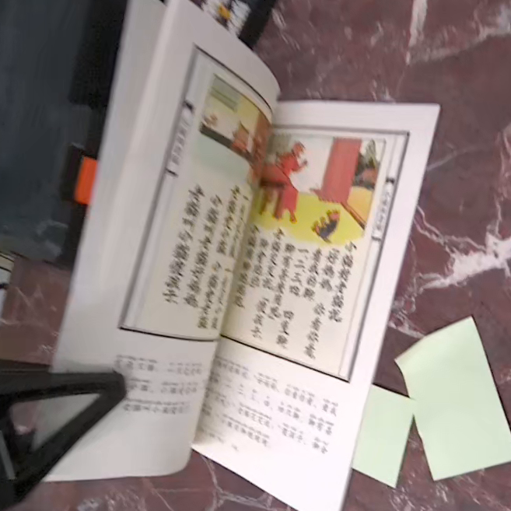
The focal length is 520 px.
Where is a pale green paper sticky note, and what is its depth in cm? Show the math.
Pixel: (446, 369)
Edges: (414, 414), (495, 387)
Apparent span = sqrt((495 - 414)^2 + (414 - 387)^2) = 85 px
Physical span ≈ 5.0 cm
Depth = focal length * physical span / apparent span = 520 * 5.0 / 85 = 30.6 cm
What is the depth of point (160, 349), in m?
0.327
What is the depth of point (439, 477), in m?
0.304
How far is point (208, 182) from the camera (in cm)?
32.7
